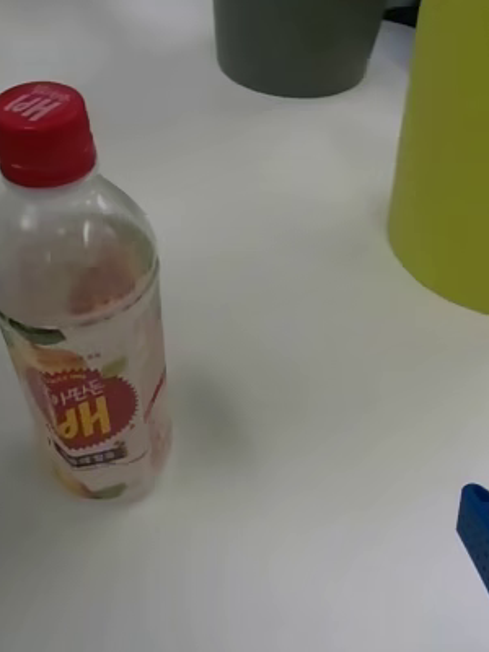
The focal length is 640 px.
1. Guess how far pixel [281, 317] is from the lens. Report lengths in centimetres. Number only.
43.1
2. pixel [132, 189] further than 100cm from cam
No
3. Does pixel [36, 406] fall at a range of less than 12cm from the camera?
No
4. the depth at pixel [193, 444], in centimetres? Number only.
36.2
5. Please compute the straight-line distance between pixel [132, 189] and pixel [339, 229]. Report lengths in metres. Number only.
0.168
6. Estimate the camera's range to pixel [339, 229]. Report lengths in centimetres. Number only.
49.4
